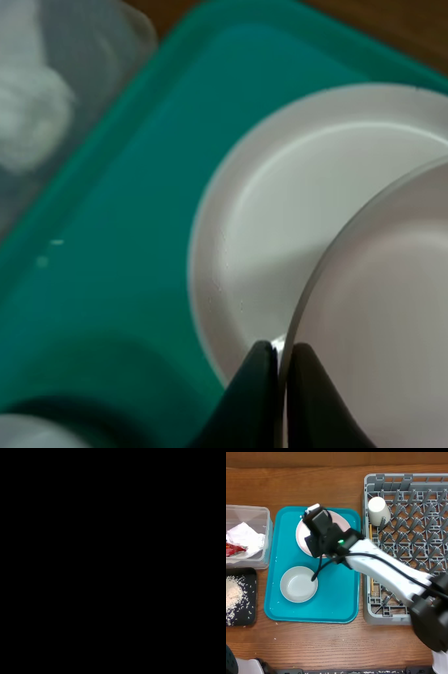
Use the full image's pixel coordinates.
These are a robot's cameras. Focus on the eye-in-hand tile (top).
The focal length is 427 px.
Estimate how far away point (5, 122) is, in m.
0.229
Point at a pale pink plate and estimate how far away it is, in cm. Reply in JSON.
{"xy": [284, 212], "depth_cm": 22.6}
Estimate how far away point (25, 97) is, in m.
0.235
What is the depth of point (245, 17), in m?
0.259
